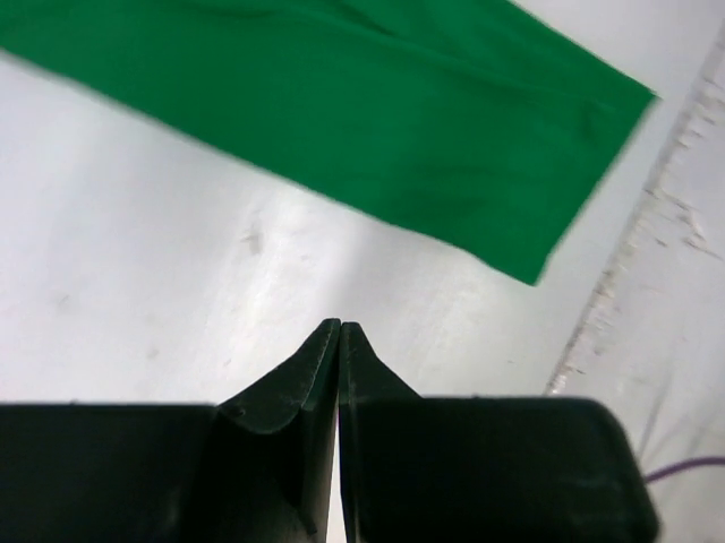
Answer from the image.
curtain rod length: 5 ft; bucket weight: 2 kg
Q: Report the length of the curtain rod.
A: 5 ft
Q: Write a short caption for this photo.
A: Green cloth in front of a black gripper
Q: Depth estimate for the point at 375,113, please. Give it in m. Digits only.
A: 0.357
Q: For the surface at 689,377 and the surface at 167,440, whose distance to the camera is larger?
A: surface at 689,377
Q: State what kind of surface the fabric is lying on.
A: It lies on a scuffed white surface with a worn edge.
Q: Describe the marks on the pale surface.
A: faint smudges and scuffs
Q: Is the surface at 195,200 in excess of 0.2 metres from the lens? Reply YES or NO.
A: YES.
